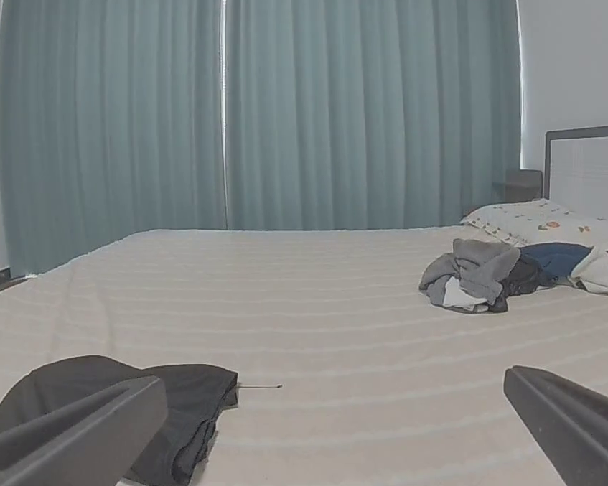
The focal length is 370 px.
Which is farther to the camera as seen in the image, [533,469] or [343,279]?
[343,279]

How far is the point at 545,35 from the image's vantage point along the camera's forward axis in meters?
1.467

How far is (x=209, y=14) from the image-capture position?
5.893 ft

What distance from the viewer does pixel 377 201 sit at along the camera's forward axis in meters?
1.995

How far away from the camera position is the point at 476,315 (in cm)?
74.3

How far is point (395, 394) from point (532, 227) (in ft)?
3.120

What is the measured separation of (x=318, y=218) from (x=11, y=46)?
7.624 ft

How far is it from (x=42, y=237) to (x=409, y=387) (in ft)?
8.207

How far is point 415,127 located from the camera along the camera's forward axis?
189.1 cm

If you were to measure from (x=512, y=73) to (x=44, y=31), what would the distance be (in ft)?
9.498

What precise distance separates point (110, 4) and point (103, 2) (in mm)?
53

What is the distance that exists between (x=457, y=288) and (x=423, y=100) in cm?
140.2

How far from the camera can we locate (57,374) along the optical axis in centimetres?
51.4

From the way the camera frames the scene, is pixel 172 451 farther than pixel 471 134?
No

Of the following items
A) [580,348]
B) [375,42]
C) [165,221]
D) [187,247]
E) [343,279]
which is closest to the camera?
[580,348]

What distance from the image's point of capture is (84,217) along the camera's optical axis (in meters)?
2.132

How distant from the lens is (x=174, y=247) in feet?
4.800

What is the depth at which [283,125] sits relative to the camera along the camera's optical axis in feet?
6.317

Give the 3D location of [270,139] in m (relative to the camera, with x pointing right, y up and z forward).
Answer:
(-0.184, 0.550, 1.949)

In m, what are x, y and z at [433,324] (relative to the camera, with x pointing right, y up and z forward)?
(0.258, -0.168, 0.721)

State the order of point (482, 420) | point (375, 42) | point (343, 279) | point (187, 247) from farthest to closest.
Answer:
1. point (375, 42)
2. point (187, 247)
3. point (343, 279)
4. point (482, 420)

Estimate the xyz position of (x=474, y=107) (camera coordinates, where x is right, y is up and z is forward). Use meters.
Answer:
(0.945, 0.736, 1.852)

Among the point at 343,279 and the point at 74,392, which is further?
the point at 343,279
